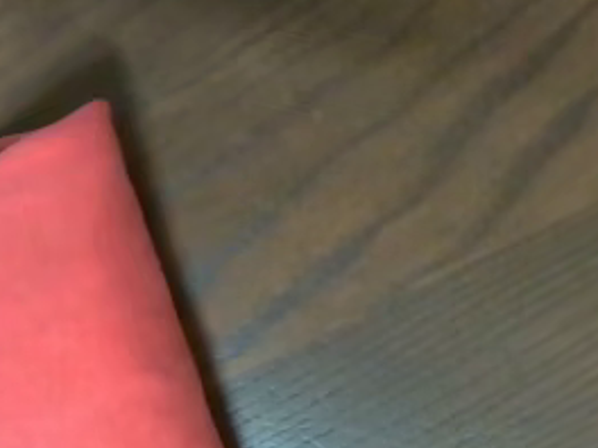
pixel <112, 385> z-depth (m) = 0.186
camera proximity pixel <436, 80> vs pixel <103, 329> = pixel <103, 329>
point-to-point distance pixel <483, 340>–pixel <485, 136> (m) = 0.061
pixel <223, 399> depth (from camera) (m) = 0.224
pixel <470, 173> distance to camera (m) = 0.226
